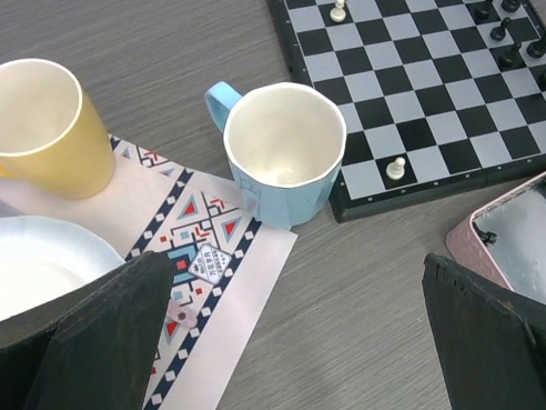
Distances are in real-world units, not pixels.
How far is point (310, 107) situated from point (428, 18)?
0.764ft

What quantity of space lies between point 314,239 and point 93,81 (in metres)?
0.270

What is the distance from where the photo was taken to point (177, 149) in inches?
16.39

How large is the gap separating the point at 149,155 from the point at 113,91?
0.272 feet

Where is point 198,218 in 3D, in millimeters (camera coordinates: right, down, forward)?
(-65, 12, 388)

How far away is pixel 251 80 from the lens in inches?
17.49

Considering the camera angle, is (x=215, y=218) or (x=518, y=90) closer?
(x=215, y=218)

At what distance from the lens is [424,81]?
423 millimetres

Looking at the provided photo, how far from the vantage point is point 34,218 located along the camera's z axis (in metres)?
0.350

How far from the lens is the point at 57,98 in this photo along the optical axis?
0.357 metres

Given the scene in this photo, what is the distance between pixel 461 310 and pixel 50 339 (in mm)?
95

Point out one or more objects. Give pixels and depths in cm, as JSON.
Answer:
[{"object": "patterned mat", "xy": [218, 263], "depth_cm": 37.3}, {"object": "blue cup", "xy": [283, 152], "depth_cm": 37.8}, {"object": "yellow cup", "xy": [32, 125], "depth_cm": 36.8}, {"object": "white plate", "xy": [17, 275], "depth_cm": 35.4}, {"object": "pink tray", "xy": [484, 263], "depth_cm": 33.0}]

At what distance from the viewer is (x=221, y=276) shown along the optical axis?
1.211 ft

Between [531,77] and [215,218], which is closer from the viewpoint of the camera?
[215,218]

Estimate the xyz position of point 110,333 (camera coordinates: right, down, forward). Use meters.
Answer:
(-0.038, 0.030, 0.104)

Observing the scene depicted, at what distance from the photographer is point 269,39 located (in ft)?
1.520

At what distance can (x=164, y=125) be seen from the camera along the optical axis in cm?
42.6

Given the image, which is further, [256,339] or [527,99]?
[527,99]
